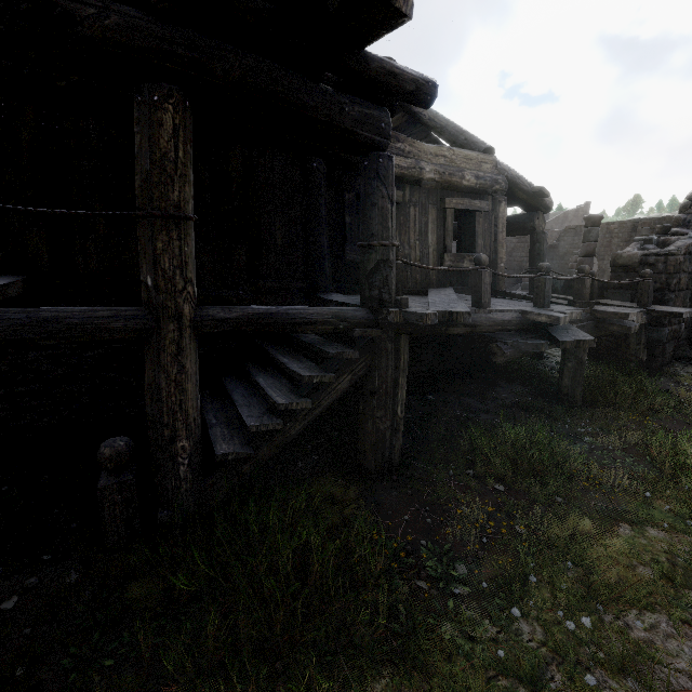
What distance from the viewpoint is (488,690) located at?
2.13 meters

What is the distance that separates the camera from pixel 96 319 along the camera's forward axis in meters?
2.83

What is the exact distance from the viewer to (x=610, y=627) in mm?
2506

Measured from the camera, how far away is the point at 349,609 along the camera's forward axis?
8.39ft

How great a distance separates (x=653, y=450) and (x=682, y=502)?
60.9 inches

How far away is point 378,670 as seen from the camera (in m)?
2.32

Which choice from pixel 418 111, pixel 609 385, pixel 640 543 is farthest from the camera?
pixel 418 111

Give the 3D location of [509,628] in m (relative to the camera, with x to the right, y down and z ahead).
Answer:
(1.19, 2.06, 2.52)

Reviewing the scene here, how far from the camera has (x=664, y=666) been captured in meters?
2.22

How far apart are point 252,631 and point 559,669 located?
2.01 meters

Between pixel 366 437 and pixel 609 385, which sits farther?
pixel 609 385

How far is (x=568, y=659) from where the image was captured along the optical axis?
7.50ft

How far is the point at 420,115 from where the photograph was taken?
9234 millimetres

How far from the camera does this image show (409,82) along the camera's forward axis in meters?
3.77

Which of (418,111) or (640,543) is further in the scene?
(418,111)

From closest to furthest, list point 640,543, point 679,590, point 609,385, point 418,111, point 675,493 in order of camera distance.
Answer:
point 679,590
point 640,543
point 675,493
point 609,385
point 418,111

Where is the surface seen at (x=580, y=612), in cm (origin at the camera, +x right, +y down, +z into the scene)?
(178, 203, 263)

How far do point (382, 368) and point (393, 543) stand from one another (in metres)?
1.83

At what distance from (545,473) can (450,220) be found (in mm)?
5246

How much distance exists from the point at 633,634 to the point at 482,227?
23.9ft

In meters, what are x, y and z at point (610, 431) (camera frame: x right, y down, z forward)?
(4.40, 1.43, 5.75)

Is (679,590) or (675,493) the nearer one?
(679,590)

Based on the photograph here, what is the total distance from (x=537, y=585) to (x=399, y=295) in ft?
10.4
